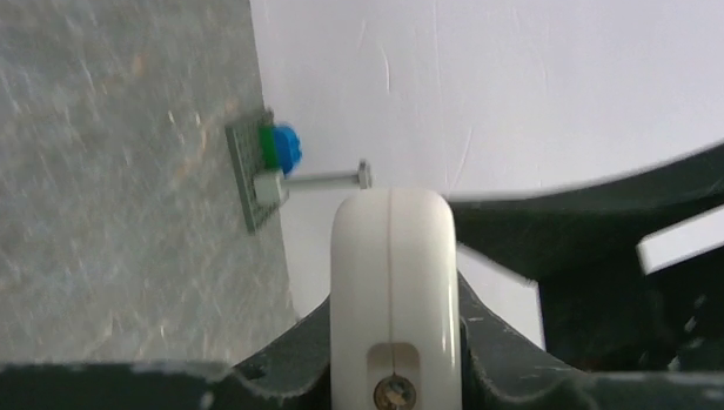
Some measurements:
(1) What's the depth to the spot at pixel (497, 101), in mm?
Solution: 681
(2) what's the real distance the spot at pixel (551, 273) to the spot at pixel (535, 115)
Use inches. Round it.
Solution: 20
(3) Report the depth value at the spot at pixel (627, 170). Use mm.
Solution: 667
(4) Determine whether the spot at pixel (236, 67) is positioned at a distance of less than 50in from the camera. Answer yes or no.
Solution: yes
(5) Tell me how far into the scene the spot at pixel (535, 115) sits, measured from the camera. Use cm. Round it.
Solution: 68
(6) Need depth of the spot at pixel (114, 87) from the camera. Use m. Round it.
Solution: 0.40
